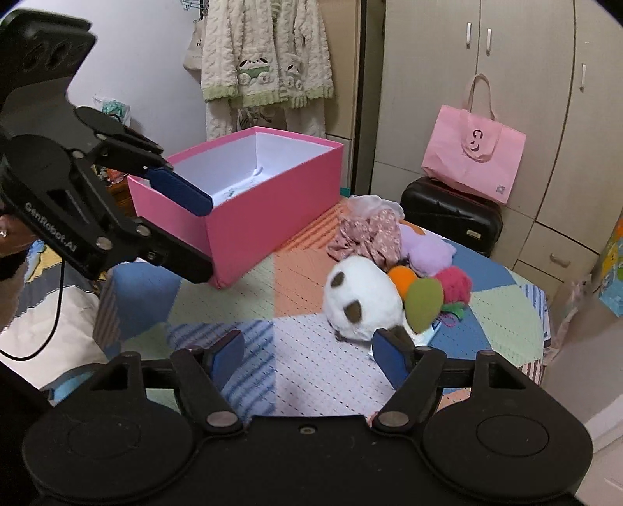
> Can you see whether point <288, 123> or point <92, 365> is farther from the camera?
Point <288, 123>
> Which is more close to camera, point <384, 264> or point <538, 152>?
Point <384, 264>
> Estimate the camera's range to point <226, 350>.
112 mm
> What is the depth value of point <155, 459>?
41 mm
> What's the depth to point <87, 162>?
118 mm
